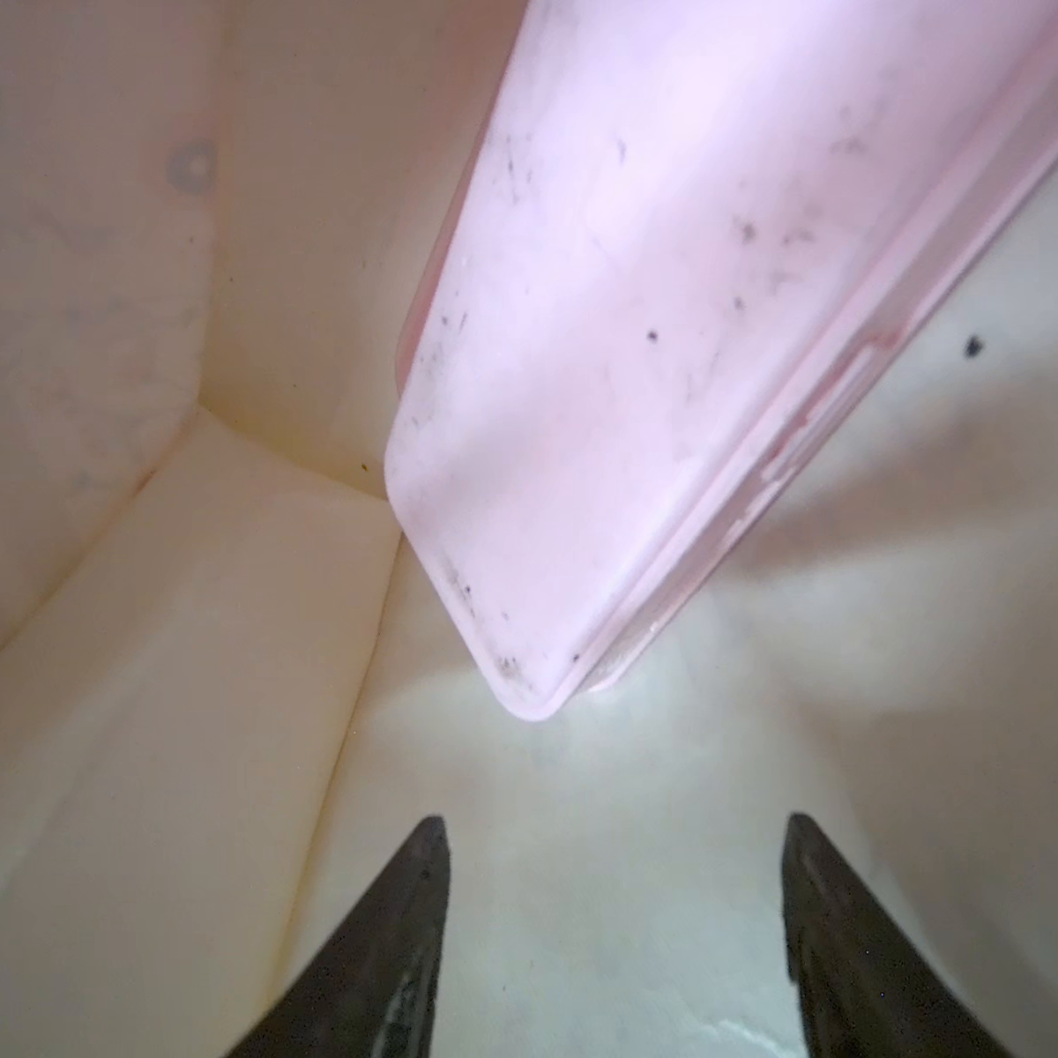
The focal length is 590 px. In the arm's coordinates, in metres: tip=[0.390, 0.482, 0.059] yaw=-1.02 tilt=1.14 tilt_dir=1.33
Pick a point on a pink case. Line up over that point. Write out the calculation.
Pink case: pixel (748, 174)
Going straight down, the gripper lands at: (769, 827)
Gap right in the image ≈ 0.036 m (measured in the arm's xy plane; from this camera angle, the point appears left of the landing spot)
Gap up in the image ≈ 0.094 m
Image right, in the arm's axes = (cos(yaw), sin(yaw)) = (cos(-1.02), sin(-1.02)) = (0.523, -0.852)
Image up, in the arm's axes = (-sin(yaw), cos(yaw)) = (0.852, 0.523)
Move = gap right × image right + gap up × image up = 0.036 × (0.523, -0.852) + 0.094 × (0.852, 0.523) = (0.099, 0.018) m
New position = tip + move = (0.390, 0.482) + (0.099, 0.018) = (0.489, 0.500) m
Length of the move = √(0.099² + 0.018²) = 0.101 m
Lined up before the move (within 0.02 m)? 0.101 ≥ 0.02, so no
